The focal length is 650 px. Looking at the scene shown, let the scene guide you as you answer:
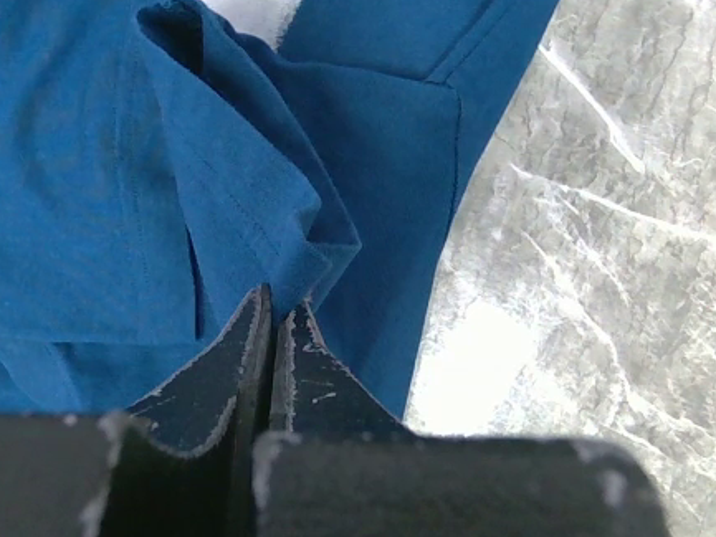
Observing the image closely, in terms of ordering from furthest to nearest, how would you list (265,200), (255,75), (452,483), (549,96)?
(549,96), (255,75), (265,200), (452,483)

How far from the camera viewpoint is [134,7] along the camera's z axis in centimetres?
23.8

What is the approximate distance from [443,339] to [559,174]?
0.257 ft

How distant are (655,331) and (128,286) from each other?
20.7cm

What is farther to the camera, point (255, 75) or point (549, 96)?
point (549, 96)

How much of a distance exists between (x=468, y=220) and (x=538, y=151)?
0.122 ft

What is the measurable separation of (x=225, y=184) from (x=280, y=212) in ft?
0.08

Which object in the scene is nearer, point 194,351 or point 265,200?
point 265,200

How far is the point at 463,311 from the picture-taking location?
26.2cm

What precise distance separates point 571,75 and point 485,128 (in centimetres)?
3.8

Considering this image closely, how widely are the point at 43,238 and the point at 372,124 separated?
0.14m

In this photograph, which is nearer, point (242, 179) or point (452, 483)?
point (452, 483)

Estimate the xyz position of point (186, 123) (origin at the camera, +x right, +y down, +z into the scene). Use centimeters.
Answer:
(-4.9, -4.2, 18.1)

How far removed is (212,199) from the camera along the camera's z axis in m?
0.18

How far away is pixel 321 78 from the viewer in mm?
241

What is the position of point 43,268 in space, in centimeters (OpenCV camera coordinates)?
(-12.7, 0.0, 25.3)

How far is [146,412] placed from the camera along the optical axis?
0.260 ft

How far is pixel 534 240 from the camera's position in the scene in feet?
0.84

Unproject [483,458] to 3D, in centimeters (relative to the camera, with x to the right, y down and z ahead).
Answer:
(0.6, 1.0, 3.4)

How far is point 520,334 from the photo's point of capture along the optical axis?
0.862 feet

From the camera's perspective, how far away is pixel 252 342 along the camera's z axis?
0.357 ft

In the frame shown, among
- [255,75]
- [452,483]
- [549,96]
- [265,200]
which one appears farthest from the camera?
[549,96]

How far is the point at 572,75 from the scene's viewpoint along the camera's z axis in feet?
0.81
